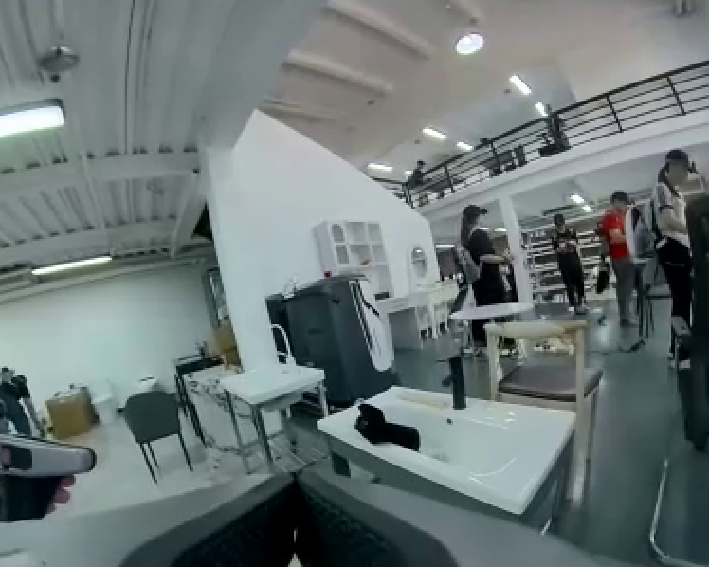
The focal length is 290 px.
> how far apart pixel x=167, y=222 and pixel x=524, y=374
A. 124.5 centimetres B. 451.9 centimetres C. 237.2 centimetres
B
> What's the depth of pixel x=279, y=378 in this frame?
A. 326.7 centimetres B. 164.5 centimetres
B
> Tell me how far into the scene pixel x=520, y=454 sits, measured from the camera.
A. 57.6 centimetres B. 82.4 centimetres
A
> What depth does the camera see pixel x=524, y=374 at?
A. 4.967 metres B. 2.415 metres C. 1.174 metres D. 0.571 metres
C
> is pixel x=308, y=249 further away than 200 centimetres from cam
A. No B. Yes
B
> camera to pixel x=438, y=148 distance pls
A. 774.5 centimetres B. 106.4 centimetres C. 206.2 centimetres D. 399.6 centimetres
A
